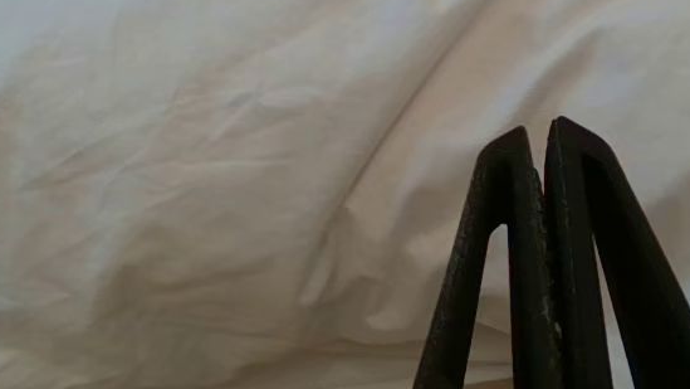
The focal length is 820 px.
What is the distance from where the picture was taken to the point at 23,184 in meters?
0.391

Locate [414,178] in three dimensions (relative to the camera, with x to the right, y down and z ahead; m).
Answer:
(0.033, -0.008, 0.378)

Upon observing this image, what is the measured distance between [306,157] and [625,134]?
140 mm

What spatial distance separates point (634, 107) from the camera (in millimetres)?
335

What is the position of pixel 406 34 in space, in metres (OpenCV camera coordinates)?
(0.028, -0.072, 0.369)

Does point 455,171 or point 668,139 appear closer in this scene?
point 668,139

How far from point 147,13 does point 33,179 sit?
9.0 cm

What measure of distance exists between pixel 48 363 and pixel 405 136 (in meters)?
0.214

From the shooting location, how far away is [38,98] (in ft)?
1.270

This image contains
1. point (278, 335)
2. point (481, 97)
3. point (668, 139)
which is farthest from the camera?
point (278, 335)

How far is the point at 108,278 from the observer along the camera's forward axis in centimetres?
39.6

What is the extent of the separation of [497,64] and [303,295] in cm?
14.6

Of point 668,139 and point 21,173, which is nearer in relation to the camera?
point 668,139

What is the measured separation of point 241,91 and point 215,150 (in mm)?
29

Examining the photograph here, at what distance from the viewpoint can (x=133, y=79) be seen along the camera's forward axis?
381 mm

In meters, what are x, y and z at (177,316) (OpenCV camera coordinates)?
(-0.081, 0.060, 0.424)

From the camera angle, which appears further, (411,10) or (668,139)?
(411,10)

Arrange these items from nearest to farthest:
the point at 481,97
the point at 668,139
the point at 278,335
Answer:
the point at 668,139 < the point at 481,97 < the point at 278,335

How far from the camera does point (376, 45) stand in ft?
1.214

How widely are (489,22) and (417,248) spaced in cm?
11.2

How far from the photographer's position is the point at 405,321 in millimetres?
429

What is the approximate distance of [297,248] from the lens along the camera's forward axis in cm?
38.7

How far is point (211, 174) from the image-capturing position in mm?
375
